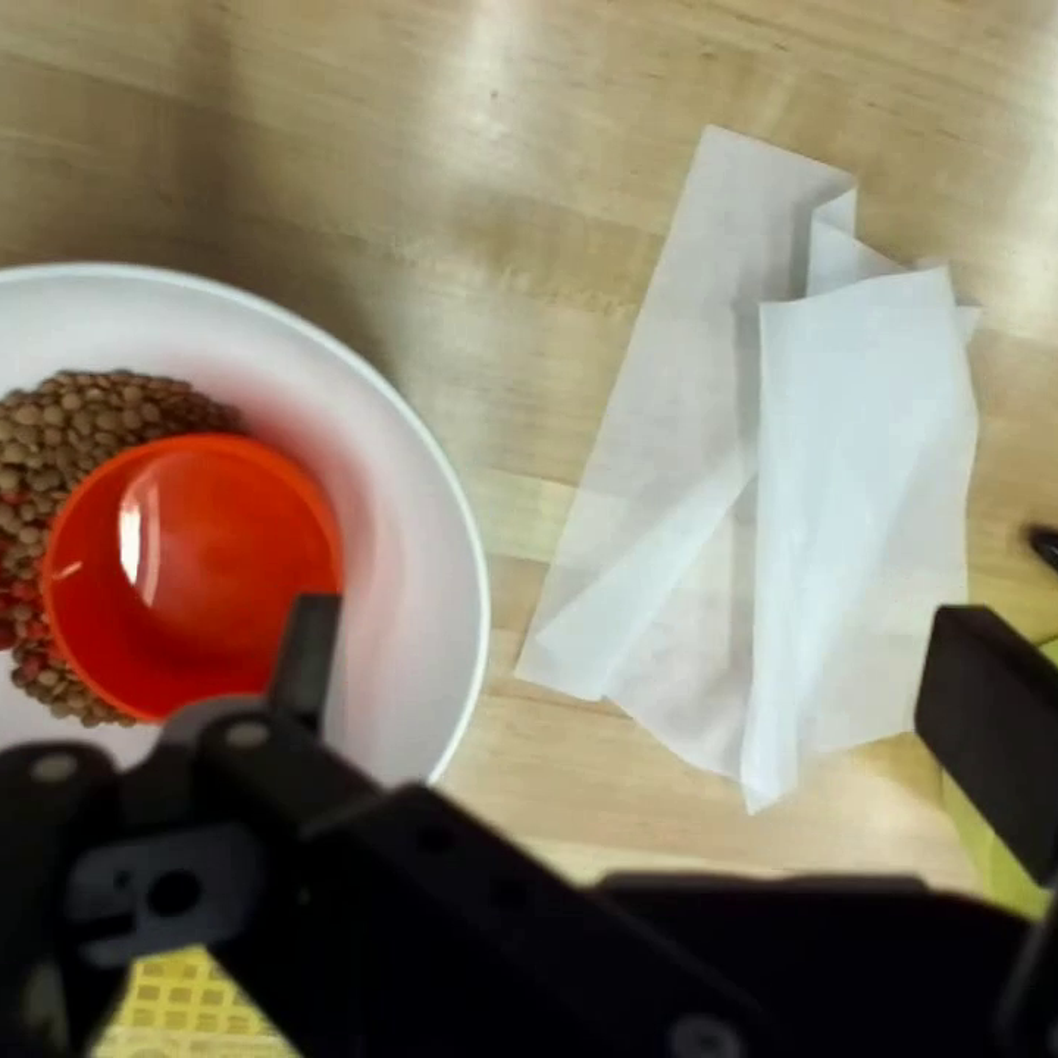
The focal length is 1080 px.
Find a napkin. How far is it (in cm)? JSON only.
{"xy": [861, 515], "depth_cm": 33.9}
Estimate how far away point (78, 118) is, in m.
0.271
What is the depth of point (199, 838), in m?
0.111
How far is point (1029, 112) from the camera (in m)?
0.309
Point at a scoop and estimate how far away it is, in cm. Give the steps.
Position in the image: (193, 566)
Edges: (42, 614), (338, 529)
Apparent size = sqrt((338 - 42)^2 + (614 - 529)^2) = 308 px
Actual size: about 7.9 cm
Depth = focal length * actual size / apparent size = 1080 * 7.9 / 308 = 27.7 cm
